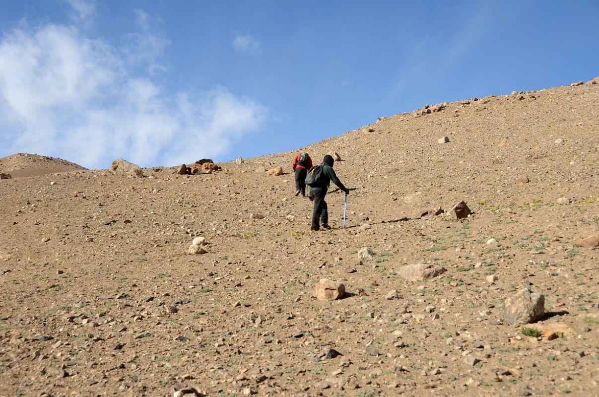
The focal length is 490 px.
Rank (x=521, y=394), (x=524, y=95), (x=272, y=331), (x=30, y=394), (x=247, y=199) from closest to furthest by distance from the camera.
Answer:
(x=521, y=394) < (x=30, y=394) < (x=272, y=331) < (x=247, y=199) < (x=524, y=95)

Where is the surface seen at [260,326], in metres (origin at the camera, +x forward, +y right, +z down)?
(7.70, -0.61, 2.02)

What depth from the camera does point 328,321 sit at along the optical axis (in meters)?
7.57

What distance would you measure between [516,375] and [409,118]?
28698mm

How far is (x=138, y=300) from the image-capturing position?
9.30 meters

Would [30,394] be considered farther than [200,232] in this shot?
No

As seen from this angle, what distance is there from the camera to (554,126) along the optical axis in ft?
76.3

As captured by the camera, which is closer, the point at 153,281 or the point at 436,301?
the point at 436,301

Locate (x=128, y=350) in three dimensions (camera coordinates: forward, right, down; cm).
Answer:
(721, -253, 224)

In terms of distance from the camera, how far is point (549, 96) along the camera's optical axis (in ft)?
98.9

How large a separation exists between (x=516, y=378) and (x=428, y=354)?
112cm

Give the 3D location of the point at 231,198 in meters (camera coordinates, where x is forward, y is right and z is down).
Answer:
(19.34, -2.71, 0.01)

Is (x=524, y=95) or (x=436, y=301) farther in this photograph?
(x=524, y=95)

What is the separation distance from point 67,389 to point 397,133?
2579 cm

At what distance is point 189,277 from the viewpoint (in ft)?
34.9

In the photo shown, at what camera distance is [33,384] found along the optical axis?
6320mm

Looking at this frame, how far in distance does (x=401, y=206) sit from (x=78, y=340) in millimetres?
11049

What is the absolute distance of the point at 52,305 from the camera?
9.20 metres

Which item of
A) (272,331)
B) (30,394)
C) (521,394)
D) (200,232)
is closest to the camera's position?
(521,394)

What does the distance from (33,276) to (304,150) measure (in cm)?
2090

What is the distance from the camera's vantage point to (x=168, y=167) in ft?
86.0

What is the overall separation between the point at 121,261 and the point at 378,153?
53.7 ft

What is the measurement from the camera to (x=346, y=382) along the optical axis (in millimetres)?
5633
